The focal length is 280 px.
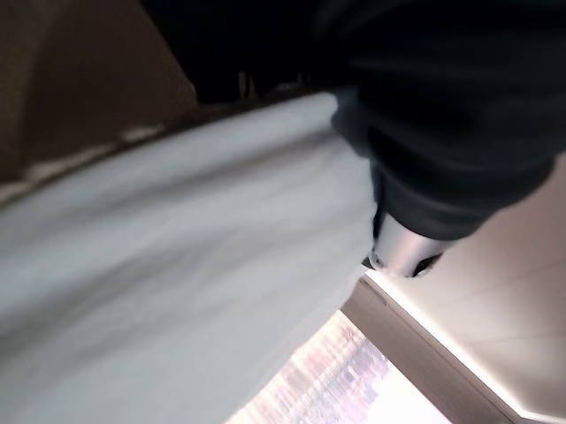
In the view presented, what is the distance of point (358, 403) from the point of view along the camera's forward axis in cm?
151.8

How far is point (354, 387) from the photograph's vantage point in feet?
5.13

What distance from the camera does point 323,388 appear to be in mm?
1551

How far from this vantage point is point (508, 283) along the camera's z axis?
113.8cm
